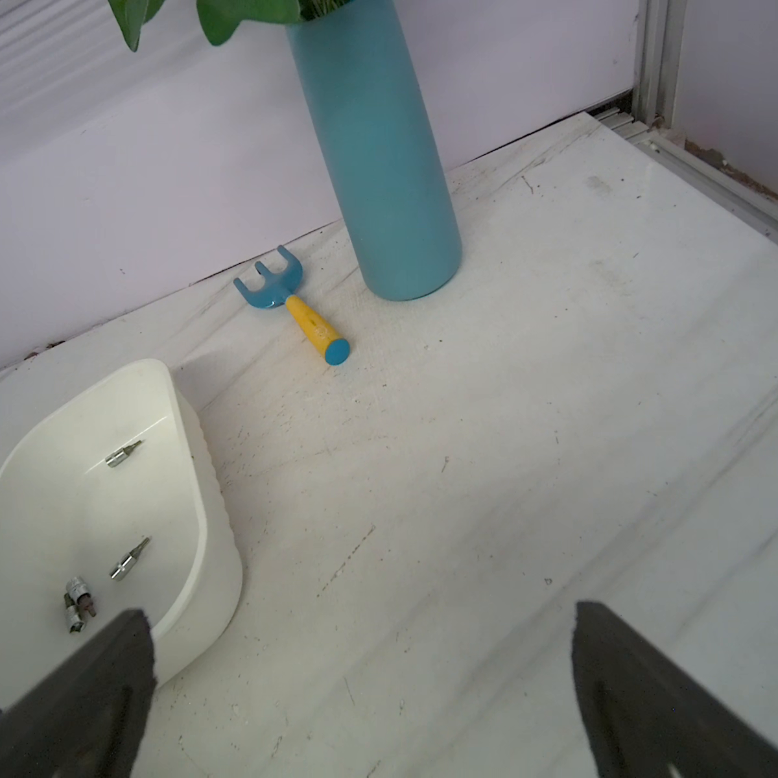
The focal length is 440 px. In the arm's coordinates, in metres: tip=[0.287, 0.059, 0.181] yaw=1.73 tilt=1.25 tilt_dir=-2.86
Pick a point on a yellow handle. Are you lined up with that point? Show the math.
Yellow handle: at (328, 341)
Where the gripper would land if it went straight down: (485, 736)
Offset right in the picture ≈ -0.080 m
Offset up in the picture ≈ 0.256 m
Picture right, in the arm's axes = (cos(yaw), sin(yaw)) = (cos(1.73), sin(1.73)) = (-0.159, 0.987)
Picture up, in the arm's axes = (-sin(yaw), cos(yaw)) = (-0.987, -0.159)
Move = offset right · picture right + offset up · picture up = -0.080 · (-0.159, 0.987) + 0.256 · (-0.987, -0.159) = (-0.240, -0.120) m
Target = tip + move = (0.287, 0.059) + (-0.240, -0.120) = (0.047, -0.061) m
Distance to move = √((-0.240)² + (-0.120)²) = 0.268 m
Lined up (within 0.02 m)? 0.268 ≥ 0.02, so no
